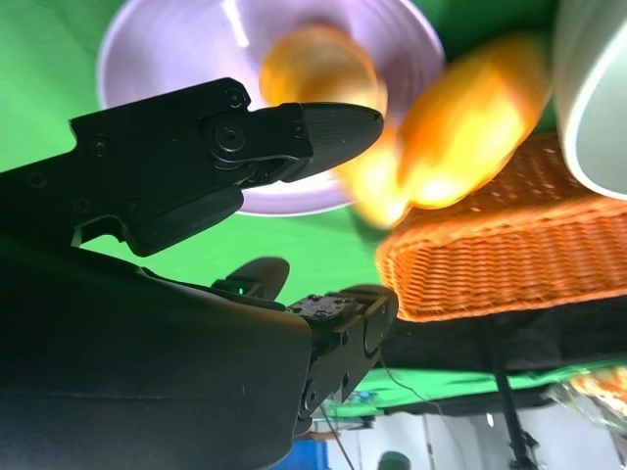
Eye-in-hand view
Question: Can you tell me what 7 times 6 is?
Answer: Seven times six is 42.

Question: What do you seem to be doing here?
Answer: Moving yellow-orange items near a basket

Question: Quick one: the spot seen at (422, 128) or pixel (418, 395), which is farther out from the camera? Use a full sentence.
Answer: Of pixel (418, 395) and the spot seen at (422, 128), the more remote from the camera is pixel (418, 395).

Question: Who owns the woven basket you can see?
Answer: I can't tell from the photo

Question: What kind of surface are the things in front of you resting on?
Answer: They are resting on a bright green surface.

